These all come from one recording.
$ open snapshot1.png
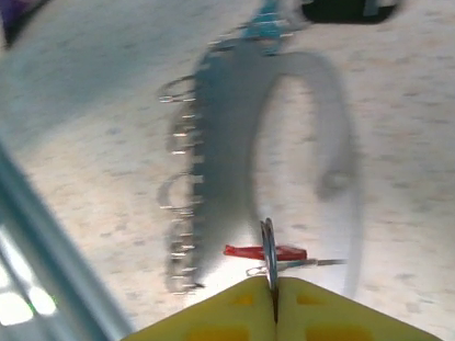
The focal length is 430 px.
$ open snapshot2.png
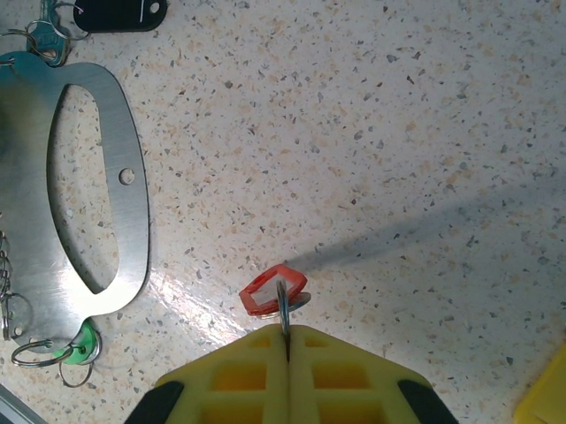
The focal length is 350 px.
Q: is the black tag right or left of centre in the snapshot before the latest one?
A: right
